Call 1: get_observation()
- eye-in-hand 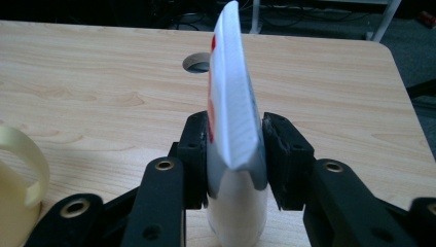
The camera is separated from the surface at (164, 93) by eleven inches.
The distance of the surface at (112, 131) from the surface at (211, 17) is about fifty-six inches.
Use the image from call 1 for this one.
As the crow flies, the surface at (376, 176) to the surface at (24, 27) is twenty-four inches.
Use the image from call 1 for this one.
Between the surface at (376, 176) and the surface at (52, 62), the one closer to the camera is the surface at (376, 176).
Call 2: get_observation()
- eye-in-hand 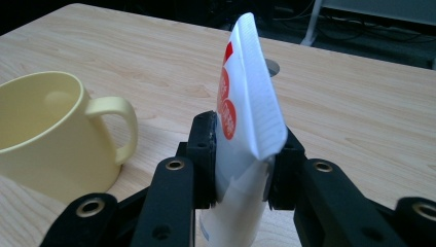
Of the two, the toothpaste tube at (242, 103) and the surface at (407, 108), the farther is the surface at (407, 108).
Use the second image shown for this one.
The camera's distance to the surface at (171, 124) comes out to eleven inches.
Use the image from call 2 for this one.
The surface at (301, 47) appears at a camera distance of fourteen inches.
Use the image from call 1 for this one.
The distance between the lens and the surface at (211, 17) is fifty-eight inches.
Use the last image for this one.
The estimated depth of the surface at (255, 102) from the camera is three inches.
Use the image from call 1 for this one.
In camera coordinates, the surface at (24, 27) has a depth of seventeen inches.
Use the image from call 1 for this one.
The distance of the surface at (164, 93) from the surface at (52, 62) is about eight inches.
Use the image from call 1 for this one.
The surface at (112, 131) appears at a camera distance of ten inches.
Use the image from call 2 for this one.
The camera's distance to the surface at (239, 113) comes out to three inches.
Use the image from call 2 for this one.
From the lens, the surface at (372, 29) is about sixty-one inches away.
